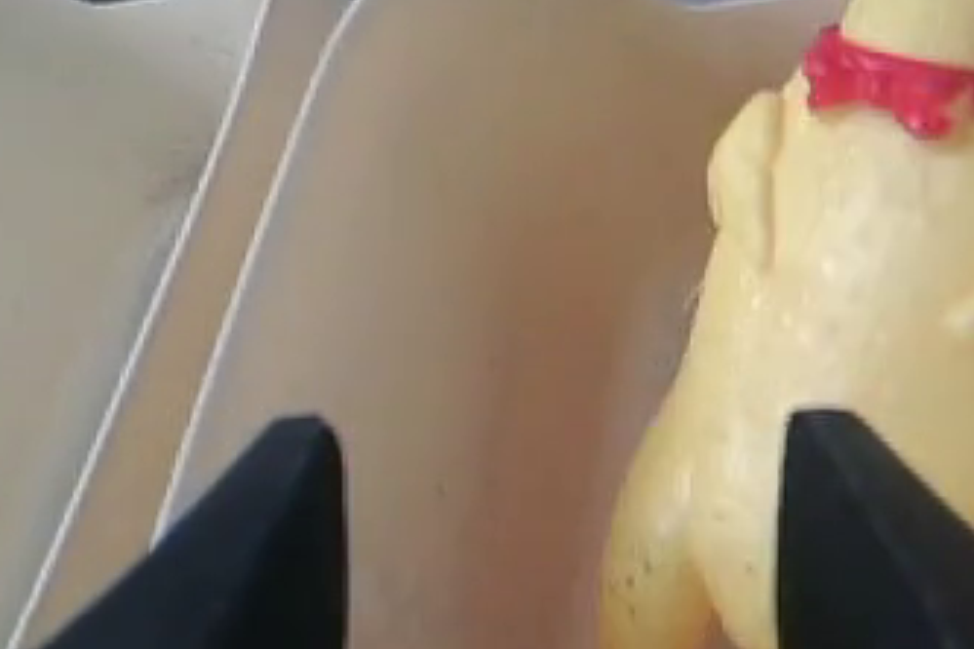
The left/right gap between the gripper fingers and the yellow rubber chicken seen at (911,267) measures 6.1 cm right.
The forward distance from the fingertips along the gripper's pointing direction to the yellow rubber chicken seen at (911,267) is 11.6 cm.
